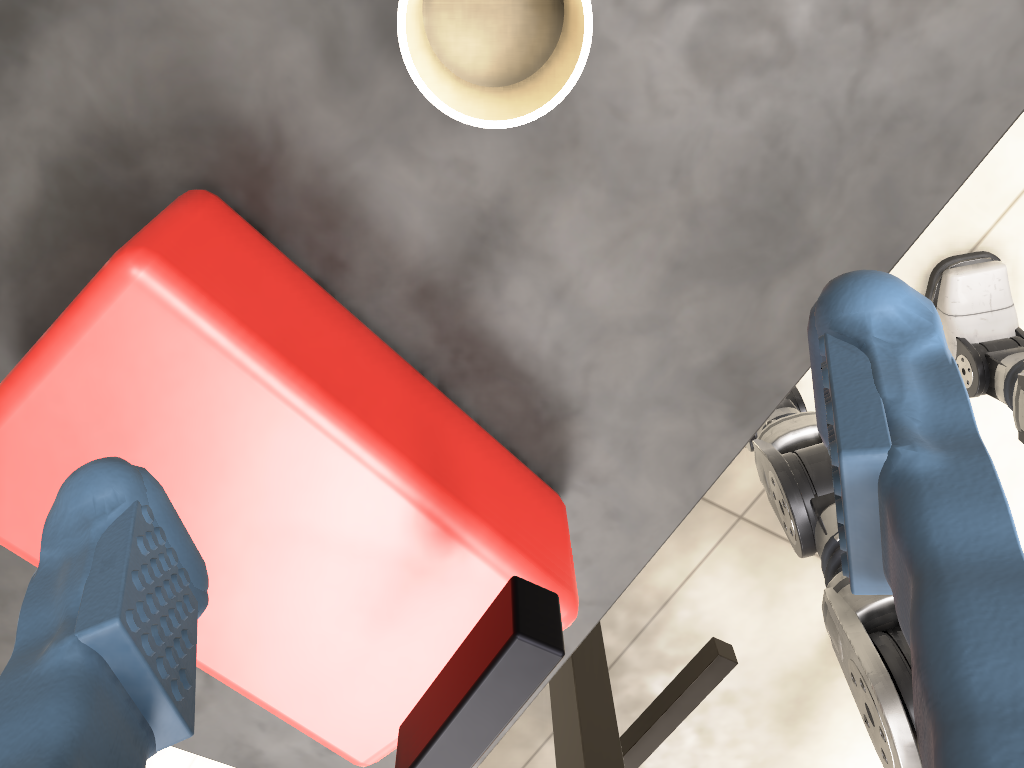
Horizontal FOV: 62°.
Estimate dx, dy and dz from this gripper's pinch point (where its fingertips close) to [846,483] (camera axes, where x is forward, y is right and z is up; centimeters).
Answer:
(-4.1, 4.1, -0.2)

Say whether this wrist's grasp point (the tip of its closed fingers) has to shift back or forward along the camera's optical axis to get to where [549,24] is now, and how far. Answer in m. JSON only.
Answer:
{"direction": "forward", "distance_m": 0.228}

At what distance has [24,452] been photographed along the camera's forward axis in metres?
0.347

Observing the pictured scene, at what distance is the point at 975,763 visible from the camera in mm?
62

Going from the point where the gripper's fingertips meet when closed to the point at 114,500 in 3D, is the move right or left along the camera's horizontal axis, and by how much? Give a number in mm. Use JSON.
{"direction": "left", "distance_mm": 54}

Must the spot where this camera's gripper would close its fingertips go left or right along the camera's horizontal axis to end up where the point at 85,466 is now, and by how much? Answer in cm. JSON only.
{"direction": "left", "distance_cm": 6.0}

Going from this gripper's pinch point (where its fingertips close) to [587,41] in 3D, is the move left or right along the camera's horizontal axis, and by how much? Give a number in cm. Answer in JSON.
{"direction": "right", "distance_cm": 3.1}

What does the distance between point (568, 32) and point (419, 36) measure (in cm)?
6.0

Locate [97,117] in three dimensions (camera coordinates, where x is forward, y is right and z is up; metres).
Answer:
(0.382, -0.186, 0.120)

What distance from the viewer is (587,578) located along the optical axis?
51.7 cm

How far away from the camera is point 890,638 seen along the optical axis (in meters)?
0.795

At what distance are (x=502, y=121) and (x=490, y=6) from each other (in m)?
0.073

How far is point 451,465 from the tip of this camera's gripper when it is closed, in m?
0.262

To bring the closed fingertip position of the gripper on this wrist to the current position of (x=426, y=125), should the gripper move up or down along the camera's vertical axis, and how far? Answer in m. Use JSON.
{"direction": "up", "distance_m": 0.127}

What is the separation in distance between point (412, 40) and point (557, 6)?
76mm

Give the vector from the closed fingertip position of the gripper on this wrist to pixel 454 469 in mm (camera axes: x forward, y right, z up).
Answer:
(259, -23, -31)

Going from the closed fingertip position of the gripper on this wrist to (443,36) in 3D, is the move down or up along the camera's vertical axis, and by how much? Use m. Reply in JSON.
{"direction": "up", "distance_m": 0.158}

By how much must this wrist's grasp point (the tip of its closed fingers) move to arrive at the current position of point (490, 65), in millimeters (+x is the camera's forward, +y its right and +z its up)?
(235, -5, 148)

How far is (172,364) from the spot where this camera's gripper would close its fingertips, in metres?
0.234

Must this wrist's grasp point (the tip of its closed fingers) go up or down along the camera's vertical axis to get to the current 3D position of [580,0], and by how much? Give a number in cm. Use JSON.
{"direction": "up", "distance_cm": 14.6}
